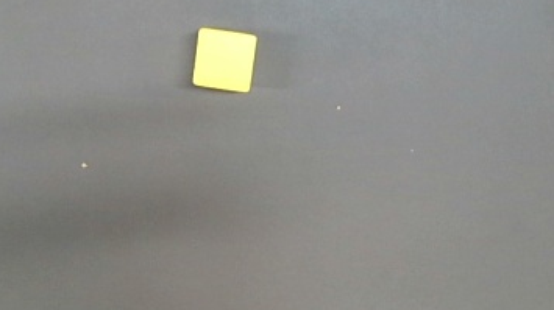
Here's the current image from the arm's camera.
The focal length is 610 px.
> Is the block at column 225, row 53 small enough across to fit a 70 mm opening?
Yes.
